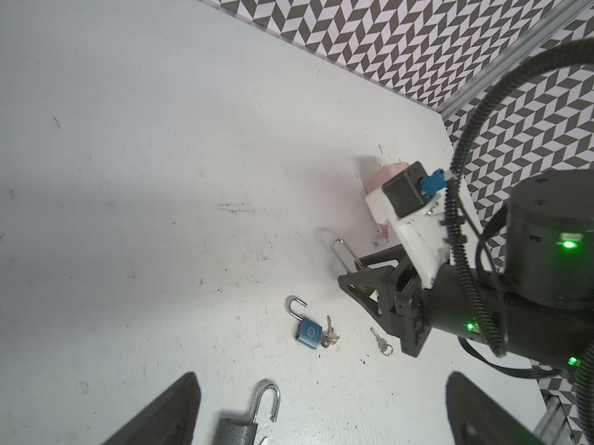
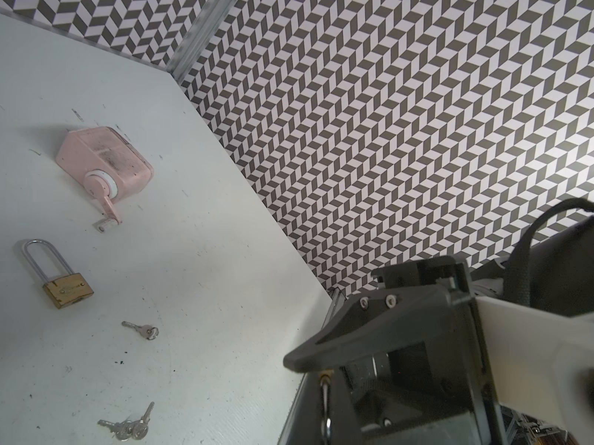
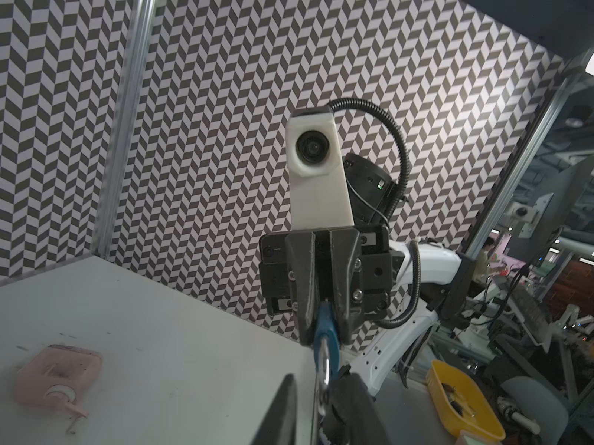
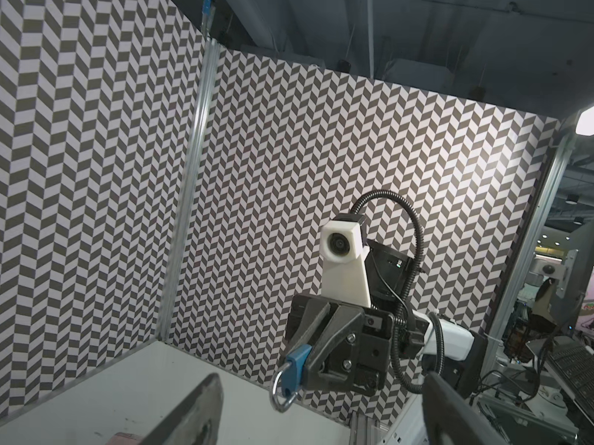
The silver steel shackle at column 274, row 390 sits 125 millimeters from the camera.
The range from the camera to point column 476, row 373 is 424 millimeters.
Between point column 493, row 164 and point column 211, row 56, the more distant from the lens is point column 211, row 56.
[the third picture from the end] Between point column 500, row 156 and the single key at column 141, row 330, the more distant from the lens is point column 500, row 156.
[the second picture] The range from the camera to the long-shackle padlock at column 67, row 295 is 270 millimeters.
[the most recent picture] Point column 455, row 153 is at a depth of 648 millimeters.
